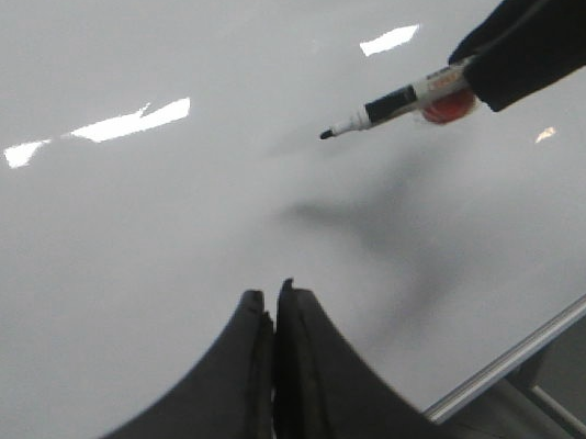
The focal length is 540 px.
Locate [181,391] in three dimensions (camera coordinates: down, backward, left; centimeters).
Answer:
(2.5, -7.9, 1.6)

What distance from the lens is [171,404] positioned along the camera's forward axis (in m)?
0.074

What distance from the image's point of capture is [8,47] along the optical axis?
283 mm

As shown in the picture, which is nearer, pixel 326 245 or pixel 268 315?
pixel 268 315

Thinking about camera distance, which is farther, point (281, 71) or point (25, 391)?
point (281, 71)

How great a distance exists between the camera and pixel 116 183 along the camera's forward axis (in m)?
0.312

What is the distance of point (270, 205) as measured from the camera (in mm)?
358

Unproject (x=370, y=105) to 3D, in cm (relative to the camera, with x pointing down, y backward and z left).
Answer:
(-6.2, -29.4, -4.2)

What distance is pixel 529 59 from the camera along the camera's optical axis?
0.266 m

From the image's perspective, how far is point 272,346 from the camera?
0.368 ft

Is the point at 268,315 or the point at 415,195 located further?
the point at 415,195

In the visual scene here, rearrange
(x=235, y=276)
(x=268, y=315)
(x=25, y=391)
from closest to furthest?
(x=268, y=315)
(x=25, y=391)
(x=235, y=276)

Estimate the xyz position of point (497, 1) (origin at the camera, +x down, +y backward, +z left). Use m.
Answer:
(-0.178, -0.442, -0.167)

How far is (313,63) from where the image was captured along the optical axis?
1.216 feet

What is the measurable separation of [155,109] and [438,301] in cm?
25.9

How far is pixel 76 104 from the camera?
0.300 meters

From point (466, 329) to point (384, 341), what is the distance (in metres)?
0.081

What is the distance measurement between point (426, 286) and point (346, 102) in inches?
6.11

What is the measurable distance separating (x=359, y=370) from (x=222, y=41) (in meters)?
0.293

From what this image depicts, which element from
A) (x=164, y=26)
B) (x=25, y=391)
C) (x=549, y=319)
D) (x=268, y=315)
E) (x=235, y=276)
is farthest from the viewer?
(x=549, y=319)

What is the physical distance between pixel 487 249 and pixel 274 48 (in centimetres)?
23.9

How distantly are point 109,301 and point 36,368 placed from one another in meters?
0.050

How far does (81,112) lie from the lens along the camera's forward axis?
301 millimetres
